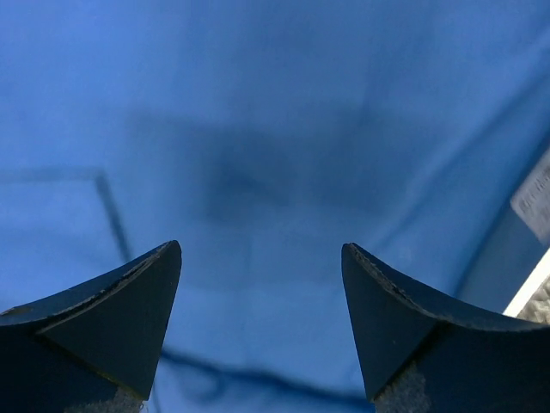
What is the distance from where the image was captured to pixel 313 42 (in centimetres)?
14.2

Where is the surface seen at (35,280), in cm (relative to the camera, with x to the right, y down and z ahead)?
(-13.9, 4.1, 19.6)

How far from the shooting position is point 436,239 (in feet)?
0.612

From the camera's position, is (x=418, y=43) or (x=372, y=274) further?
(x=418, y=43)

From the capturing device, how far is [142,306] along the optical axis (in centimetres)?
10.7

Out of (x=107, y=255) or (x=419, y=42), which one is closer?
(x=419, y=42)

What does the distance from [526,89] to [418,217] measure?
74 millimetres

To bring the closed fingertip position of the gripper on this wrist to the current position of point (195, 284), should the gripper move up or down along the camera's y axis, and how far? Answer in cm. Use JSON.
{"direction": "down", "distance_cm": 2.7}

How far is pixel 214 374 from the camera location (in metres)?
0.238

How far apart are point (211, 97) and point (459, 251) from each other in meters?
0.157

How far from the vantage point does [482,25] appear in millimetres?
139

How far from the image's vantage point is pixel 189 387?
0.244 m

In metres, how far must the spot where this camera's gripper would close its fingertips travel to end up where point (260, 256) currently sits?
0.043

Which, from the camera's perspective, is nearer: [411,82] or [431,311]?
[431,311]

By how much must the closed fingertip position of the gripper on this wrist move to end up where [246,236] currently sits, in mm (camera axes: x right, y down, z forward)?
(-10, -3, 35)

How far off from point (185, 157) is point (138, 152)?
22mm

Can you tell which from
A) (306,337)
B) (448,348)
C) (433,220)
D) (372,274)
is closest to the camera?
(448,348)

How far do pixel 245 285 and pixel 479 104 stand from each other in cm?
15.2

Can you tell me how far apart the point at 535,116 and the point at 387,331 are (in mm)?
136

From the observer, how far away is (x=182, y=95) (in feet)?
0.496

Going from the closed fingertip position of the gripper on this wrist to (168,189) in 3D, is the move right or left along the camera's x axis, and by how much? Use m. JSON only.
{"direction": "left", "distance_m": 0.048}

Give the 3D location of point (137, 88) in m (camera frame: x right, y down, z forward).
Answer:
(-0.060, -0.054, 0.150)

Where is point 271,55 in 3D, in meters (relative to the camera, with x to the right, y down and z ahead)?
(-0.001, -0.066, 0.144)

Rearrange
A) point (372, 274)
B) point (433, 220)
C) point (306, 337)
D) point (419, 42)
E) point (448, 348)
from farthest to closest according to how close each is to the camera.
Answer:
point (306, 337), point (433, 220), point (419, 42), point (372, 274), point (448, 348)

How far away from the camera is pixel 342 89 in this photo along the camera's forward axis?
15.0 centimetres

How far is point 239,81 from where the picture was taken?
14.9 centimetres

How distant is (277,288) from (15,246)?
14.8 cm
